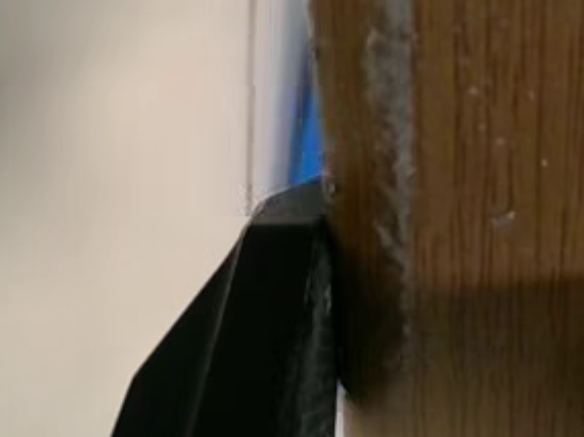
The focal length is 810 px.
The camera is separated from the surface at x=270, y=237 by 75 millimeters.
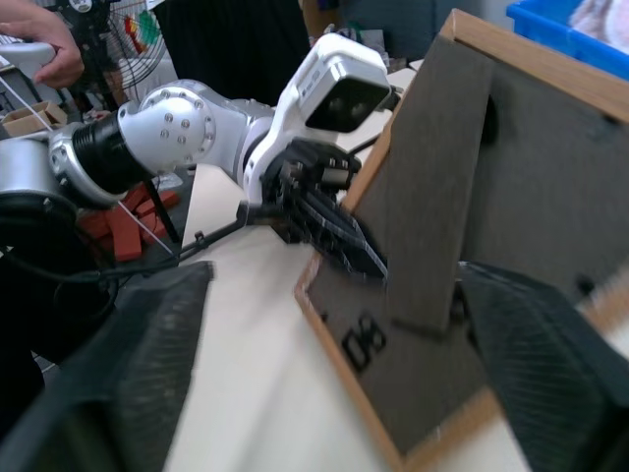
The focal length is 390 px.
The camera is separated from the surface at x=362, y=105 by 228 millimeters.
